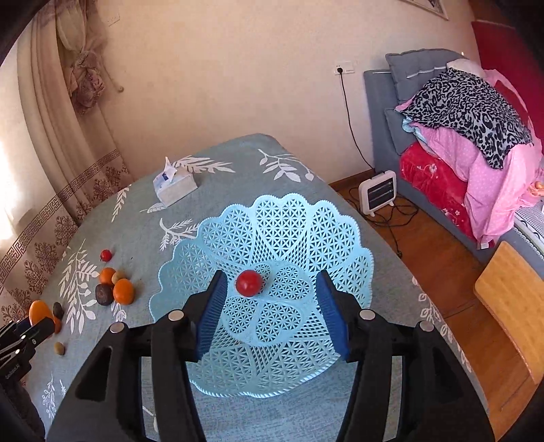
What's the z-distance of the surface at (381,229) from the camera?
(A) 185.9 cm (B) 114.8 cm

B

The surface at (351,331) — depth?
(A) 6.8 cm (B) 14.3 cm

A

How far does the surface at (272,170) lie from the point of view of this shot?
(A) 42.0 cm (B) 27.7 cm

A

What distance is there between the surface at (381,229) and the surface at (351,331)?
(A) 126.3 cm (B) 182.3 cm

A

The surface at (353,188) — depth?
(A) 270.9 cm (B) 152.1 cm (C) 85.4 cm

B

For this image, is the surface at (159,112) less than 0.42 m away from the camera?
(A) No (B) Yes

A

